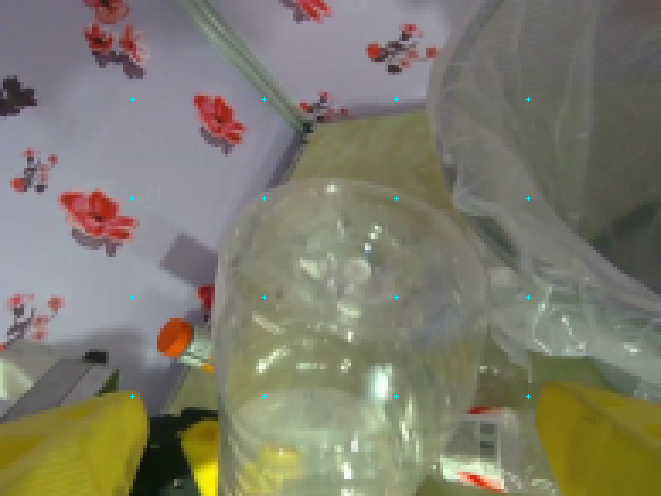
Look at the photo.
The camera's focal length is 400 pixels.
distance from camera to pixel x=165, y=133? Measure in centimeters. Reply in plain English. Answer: Pixel x=165, y=133 sits 68.1 centimeters from the camera.
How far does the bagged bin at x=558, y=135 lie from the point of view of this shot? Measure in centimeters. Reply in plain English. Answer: The scene depth at the bagged bin at x=558, y=135 is 27.3 centimeters.
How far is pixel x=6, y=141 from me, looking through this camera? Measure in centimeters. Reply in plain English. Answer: The photo places pixel x=6, y=141 at a depth of 53.4 centimeters.
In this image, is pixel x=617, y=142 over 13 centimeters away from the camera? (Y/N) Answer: Y.
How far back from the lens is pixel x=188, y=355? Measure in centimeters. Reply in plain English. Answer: The photo places pixel x=188, y=355 at a depth of 55.6 centimeters.
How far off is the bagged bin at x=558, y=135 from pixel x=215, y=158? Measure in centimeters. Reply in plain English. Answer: The distance separating pixel x=215, y=158 and the bagged bin at x=558, y=135 is roughly 61.5 centimeters.
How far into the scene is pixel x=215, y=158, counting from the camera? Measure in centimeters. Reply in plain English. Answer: Looking through the camera, pixel x=215, y=158 is about 75.2 centimeters away.
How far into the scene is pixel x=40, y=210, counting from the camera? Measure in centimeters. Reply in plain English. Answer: Pixel x=40, y=210 has a depth from the camera of 56.9 centimeters.
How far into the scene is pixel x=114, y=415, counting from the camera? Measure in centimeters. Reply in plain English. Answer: In camera coordinates, pixel x=114, y=415 has a depth of 8.2 centimeters.
